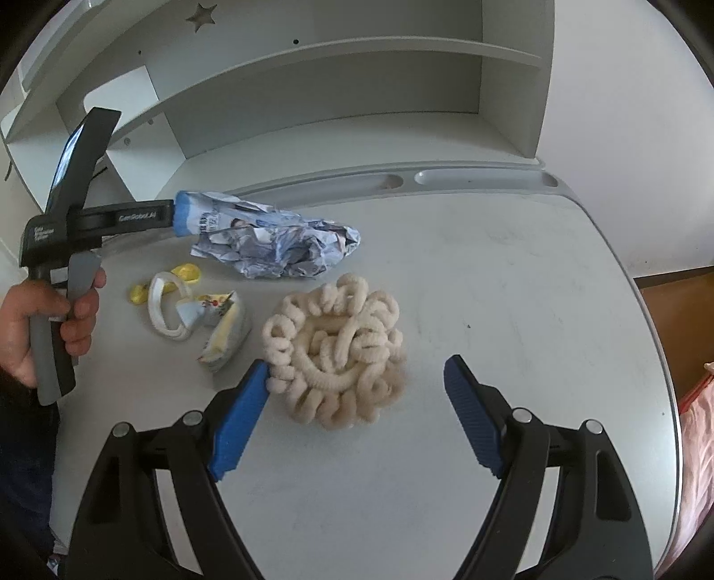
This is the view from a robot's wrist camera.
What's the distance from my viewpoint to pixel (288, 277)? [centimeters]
17.5 centimeters
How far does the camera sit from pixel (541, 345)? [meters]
0.129 meters
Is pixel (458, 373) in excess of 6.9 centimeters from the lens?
yes
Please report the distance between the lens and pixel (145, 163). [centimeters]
26.0 centimeters
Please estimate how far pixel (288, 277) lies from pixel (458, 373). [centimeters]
12.1 centimeters
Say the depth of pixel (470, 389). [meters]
0.087 meters
